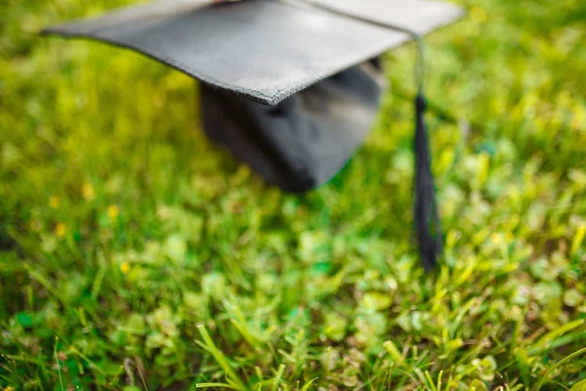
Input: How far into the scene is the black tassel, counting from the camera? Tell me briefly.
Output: Estimated at 36.5 cm.
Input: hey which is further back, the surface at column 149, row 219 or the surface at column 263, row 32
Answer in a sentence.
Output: The surface at column 149, row 219 is deeper.
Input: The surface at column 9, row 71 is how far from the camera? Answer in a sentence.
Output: I'd estimate 53.4 cm.
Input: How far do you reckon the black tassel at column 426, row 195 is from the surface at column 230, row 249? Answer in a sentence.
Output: They're about 15.6 cm apart.
